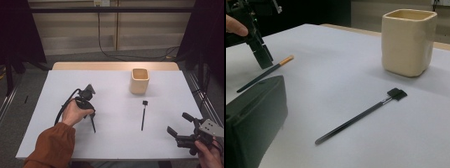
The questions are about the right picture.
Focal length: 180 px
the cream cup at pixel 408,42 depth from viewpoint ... 311 millimeters
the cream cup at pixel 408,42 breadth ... 98 millimeters
